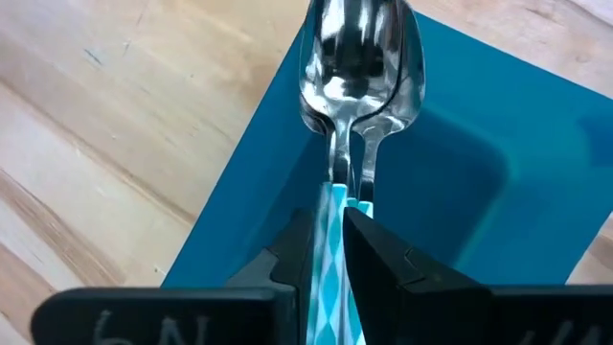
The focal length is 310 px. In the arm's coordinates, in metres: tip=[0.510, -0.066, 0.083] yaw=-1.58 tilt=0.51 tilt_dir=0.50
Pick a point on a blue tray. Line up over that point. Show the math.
Blue tray: pixel (480, 192)
Spot straight below the gripper: (357, 213)
Gap right in the picture ≈ 0.066 m
Gap up in the picture ≈ 0.012 m
Picture right, in the arm's axes = (cos(yaw), sin(yaw)) = (cos(-1.58), sin(-1.58)) = (-0.009, -1.000)
Picture up, in the arm's axes = (-sin(yaw), cos(yaw)) = (1.000, -0.009)
Move = gap right × picture right + gap up × picture up = 0.066 × (-0.009, -1.000) + 0.012 × (1.000, -0.009) = (0.011, -0.066) m
Target = tip + move = (0.510, -0.066) + (0.011, -0.066) = (0.521, -0.132) m
Distance to move = √(0.011² + (-0.066)²) = 0.067 m
Lined up to begin with (within 0.02 m)? 0.067 ≥ 0.02, so no
